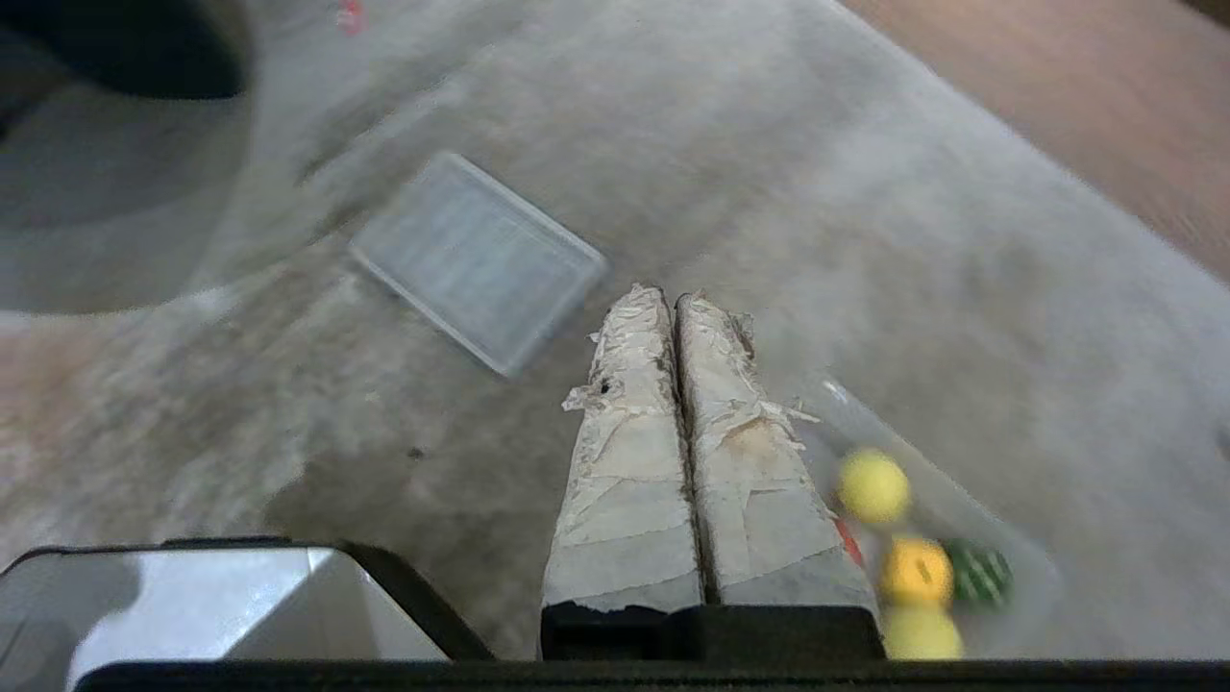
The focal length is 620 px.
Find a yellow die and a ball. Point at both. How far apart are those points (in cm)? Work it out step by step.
Yellow die: at (918, 572), depth: about 55.3 cm
Ball: at (872, 487), depth: about 57.6 cm
Difference across the image: about 7.8 cm
Depth difference = 57.6 - 55.3 = 2.3 cm
Straight-line distance = sqrt(difference across the image^2 + depth difference^2) = sqrt(7.8^2 + 2.3^2) = 8.1 cm
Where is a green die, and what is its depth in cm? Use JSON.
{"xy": [981, 574], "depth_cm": 54.8}
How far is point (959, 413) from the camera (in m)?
0.648
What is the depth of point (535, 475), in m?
0.662
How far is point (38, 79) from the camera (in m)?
0.917
